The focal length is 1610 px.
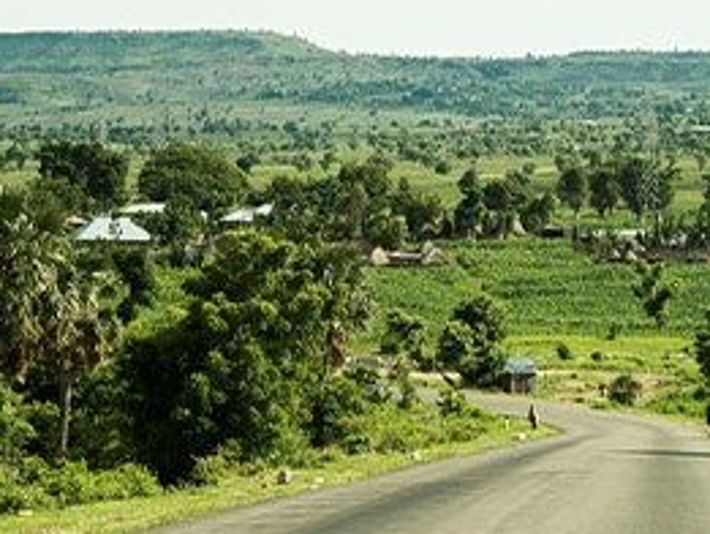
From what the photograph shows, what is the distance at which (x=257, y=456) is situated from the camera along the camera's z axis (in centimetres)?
5210

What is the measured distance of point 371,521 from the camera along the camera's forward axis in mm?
29944

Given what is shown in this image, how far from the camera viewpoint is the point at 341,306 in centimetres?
7483

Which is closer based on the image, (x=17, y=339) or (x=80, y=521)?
(x=80, y=521)

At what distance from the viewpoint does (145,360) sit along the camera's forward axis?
55.7 meters

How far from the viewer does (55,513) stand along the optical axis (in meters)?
32.1

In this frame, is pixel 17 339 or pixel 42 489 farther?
pixel 17 339

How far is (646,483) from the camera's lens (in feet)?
135

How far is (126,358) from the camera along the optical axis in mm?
55645

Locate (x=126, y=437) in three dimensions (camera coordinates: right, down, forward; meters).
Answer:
(-7.58, 5.65, 54.61)

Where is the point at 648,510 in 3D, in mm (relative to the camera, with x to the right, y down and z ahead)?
(6022, 4996, 32871)

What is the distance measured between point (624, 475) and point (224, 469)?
11191 millimetres

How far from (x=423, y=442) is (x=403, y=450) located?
10.9 feet

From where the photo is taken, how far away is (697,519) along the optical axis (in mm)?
31267

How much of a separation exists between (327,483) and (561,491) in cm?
713

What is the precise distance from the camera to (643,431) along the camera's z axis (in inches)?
2996

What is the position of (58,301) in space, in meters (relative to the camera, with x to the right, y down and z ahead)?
(-10.02, 1.14, 55.63)

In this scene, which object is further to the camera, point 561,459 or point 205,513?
point 561,459

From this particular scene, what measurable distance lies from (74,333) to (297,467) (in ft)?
38.9

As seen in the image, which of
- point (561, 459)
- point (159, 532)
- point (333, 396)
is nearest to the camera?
point (159, 532)

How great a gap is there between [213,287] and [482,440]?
53.4 feet

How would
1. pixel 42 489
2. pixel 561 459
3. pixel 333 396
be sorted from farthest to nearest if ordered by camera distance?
pixel 333 396
pixel 561 459
pixel 42 489

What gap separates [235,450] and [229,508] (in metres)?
17.8
